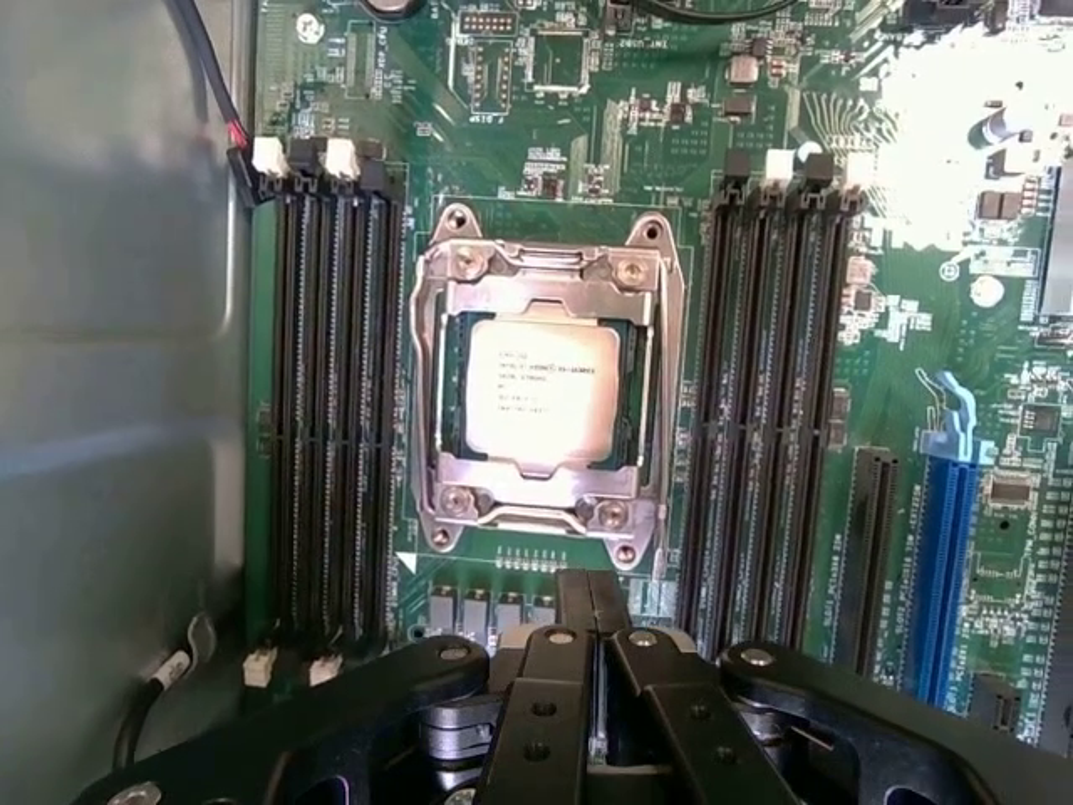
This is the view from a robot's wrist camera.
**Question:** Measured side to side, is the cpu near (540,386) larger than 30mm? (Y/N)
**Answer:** Y

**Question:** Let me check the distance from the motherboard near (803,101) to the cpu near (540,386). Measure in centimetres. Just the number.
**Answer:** 10.8

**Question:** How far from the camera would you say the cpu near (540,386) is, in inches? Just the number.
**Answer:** 7.4

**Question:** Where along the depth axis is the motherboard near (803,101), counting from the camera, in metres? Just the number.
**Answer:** 0.181

